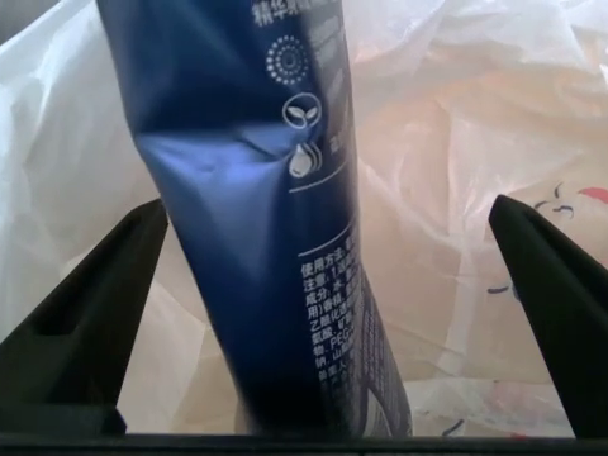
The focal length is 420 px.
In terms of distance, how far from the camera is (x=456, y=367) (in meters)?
0.182

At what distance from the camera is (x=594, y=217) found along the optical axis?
18.9cm

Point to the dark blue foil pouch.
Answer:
(271, 253)

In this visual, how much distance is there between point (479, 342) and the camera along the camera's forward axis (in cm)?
19.0

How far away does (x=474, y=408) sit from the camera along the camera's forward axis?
167 mm

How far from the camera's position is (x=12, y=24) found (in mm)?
423

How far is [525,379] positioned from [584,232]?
7.4 cm

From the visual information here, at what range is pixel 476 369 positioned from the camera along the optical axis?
18.1 centimetres

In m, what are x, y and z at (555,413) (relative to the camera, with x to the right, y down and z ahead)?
(0.099, 0.073, 0.163)

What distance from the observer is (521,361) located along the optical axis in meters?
0.183

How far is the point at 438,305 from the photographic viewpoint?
0.662 feet

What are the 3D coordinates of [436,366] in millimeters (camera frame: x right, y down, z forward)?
(59, 62, 185)
